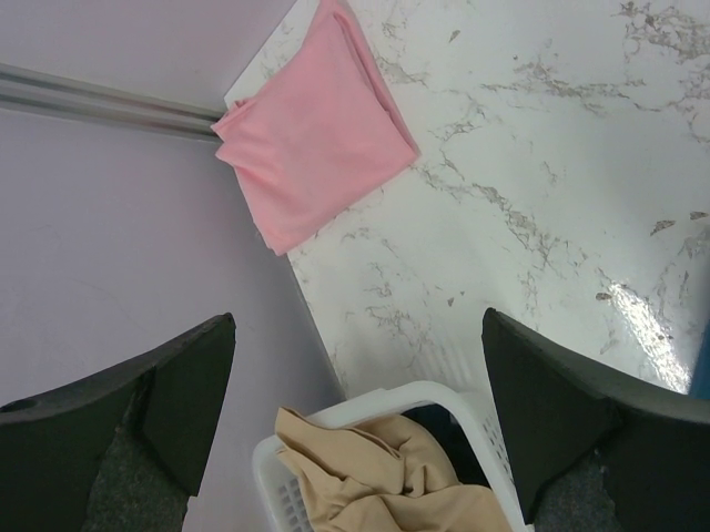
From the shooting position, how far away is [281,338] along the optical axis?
537mm

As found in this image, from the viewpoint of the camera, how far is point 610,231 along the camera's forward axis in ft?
1.039

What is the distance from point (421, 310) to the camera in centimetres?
42.3

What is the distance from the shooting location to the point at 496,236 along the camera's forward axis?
0.370m

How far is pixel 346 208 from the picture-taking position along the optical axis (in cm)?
46.8

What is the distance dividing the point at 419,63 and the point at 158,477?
39.7 centimetres

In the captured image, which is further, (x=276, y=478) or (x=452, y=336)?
(x=276, y=478)

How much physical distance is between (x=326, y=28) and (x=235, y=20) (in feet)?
0.420

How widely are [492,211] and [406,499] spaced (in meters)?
0.247

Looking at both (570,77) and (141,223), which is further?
(141,223)

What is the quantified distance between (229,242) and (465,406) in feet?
1.218

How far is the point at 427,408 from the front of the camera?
386mm

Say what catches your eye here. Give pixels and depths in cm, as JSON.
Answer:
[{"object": "folded pink shirt", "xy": [316, 133], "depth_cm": 45.0}]

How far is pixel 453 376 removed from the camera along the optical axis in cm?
40.7

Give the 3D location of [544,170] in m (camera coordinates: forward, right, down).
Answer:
(0.342, 0.144, -0.077)

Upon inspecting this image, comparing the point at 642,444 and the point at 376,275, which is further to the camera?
the point at 376,275

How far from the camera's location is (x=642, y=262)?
30.6 centimetres

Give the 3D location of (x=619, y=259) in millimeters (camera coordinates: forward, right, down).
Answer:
(315, 188, -6)
